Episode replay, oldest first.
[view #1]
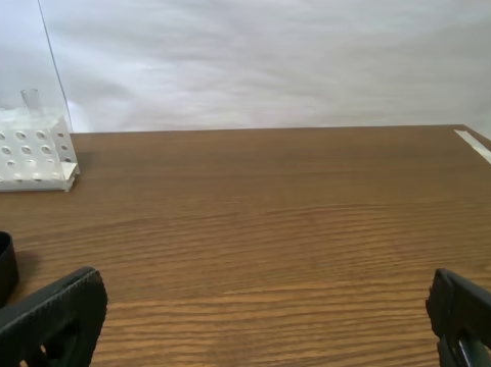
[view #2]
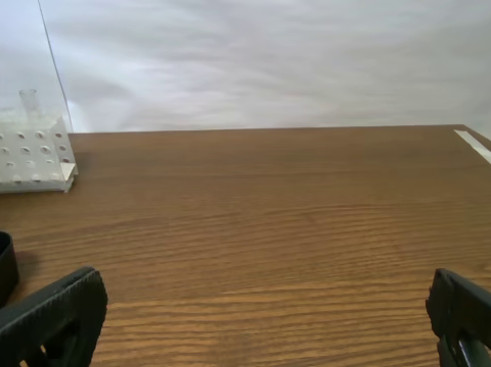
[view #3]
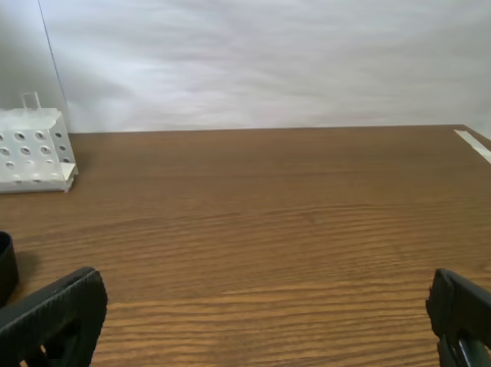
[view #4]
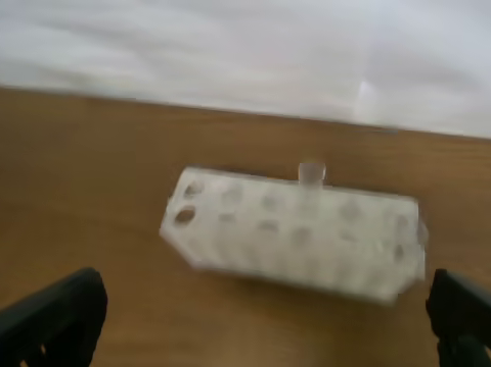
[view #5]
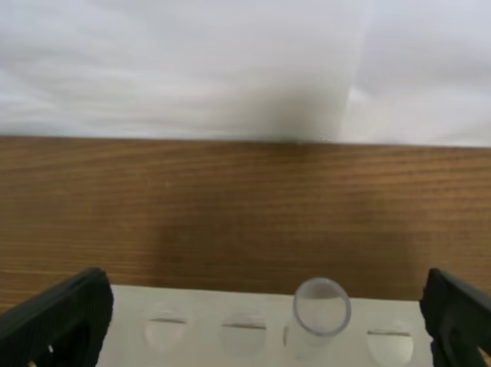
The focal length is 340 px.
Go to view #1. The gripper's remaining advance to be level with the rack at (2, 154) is 26.1 cm.
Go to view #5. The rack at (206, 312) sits 13.6 cm from the gripper's fingertips.
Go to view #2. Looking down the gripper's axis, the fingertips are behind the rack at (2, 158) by 25.9 cm.
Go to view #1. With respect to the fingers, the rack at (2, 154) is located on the left.
